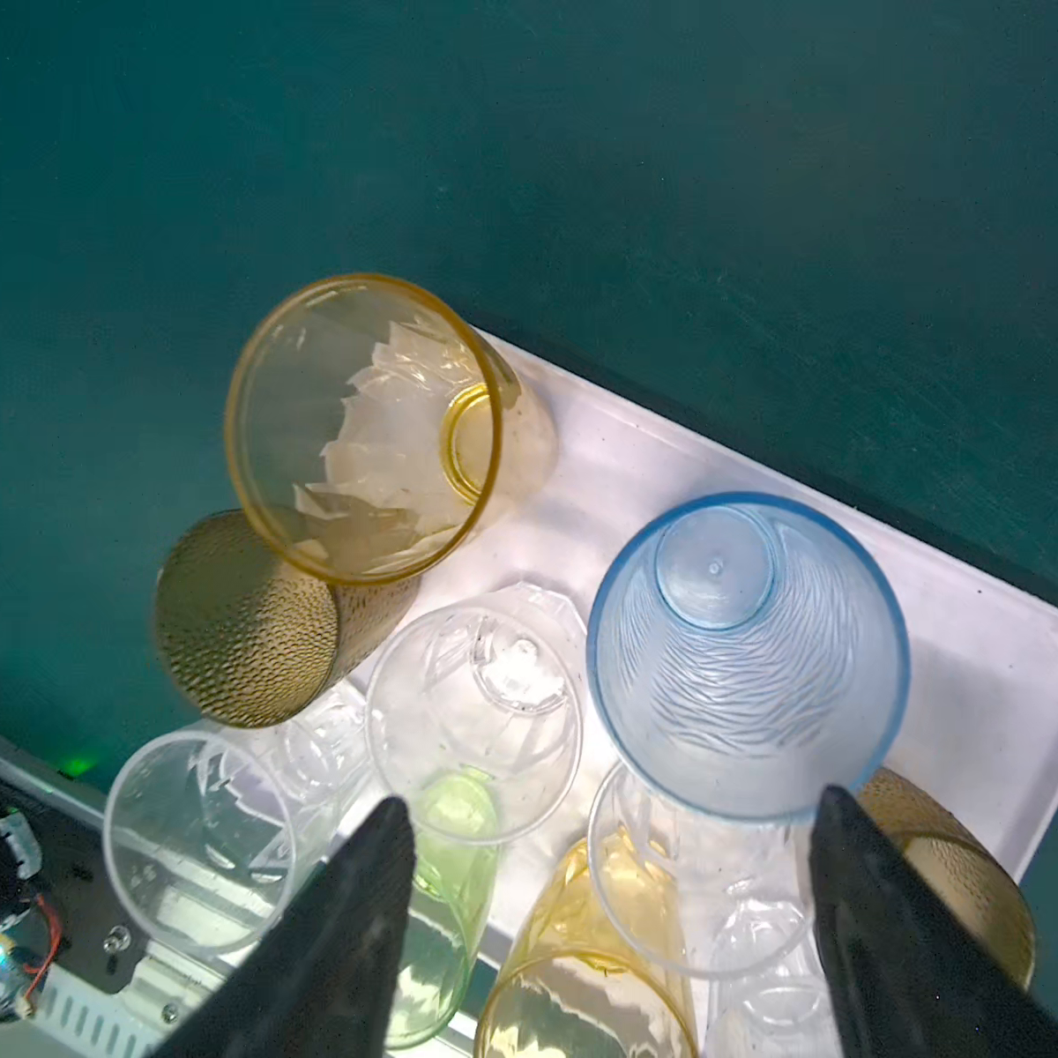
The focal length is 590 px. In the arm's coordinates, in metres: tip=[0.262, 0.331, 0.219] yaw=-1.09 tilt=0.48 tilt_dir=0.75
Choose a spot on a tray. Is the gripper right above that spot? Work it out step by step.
Tray: pixel (1009, 663)
Spot straight below the gripper: (624, 699)
Error right in the picture ~ 0.167 m
Error up in the picture ~ -0.028 m (as if seen from straight overhead; perspective puts the point's pixel above the landing spot)
Picture right, in the arm's axes = (cos(yaw), sin(yaw)) = (cos(-1.09), sin(-1.09)) = (0.462, -0.887)
Picture up, in the arm's axes = (-sin(yaw), cos(yaw)) = (0.887, 0.462)
Move = error right * picture right + error up * picture up = 0.167 * (0.462, -0.887) + (-0.028) * (0.887, 0.462) = (0.052, -0.161) m
New position = tip + move = (0.262, 0.331) + (0.052, -0.161) = (0.314, 0.170) m
Length of the move = sqrt(0.052**2 + (-0.161)**2) = 0.169 m
Lined up (within 0.02 m)? 0.169 >= 0.02, so no
